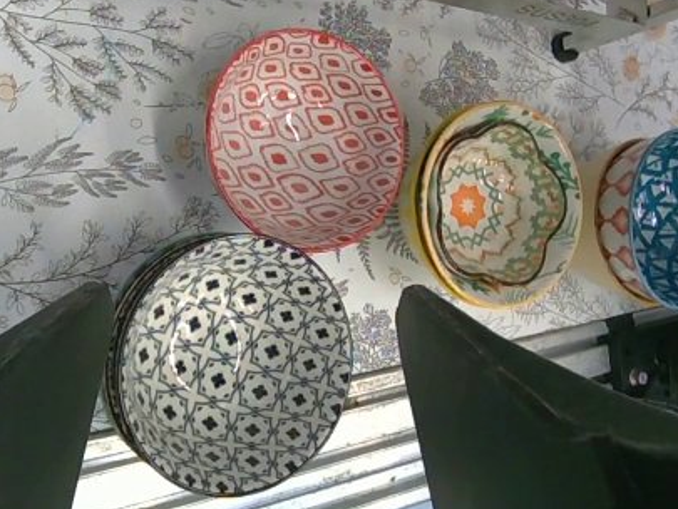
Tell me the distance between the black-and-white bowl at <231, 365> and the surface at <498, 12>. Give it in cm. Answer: Roughly 32.1 centimeters
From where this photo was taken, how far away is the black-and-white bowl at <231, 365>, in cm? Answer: Roughly 29.9 centimeters
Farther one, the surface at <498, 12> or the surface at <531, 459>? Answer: The surface at <498, 12>
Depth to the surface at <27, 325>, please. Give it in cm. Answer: Roughly 11.0 centimeters
